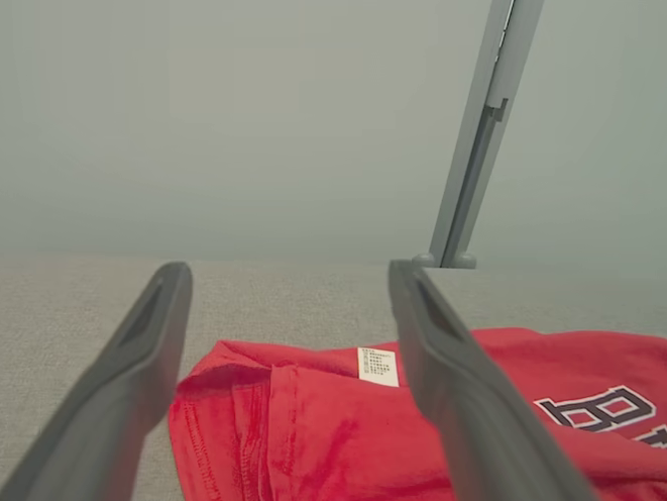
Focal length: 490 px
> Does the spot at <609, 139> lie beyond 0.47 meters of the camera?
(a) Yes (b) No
a
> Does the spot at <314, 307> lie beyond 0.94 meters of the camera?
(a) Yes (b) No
b
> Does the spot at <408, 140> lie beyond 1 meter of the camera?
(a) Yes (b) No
b
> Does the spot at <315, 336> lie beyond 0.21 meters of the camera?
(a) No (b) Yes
b
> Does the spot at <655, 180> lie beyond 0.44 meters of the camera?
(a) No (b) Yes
b
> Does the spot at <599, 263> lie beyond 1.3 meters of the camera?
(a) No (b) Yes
a
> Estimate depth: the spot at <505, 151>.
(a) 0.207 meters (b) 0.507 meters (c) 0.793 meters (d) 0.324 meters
c
